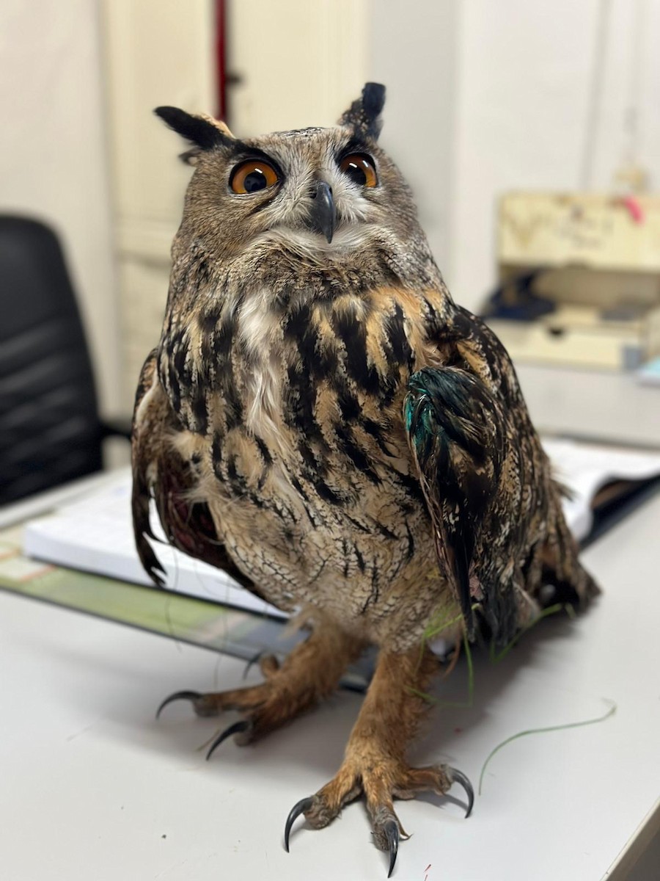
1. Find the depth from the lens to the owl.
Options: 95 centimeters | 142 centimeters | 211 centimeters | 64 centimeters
95 centimeters
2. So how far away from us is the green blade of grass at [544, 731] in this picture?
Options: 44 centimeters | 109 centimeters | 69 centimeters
109 centimeters
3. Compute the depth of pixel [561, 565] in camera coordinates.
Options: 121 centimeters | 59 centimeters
121 centimeters
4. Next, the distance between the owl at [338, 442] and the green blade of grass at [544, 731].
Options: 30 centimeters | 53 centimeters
30 centimeters
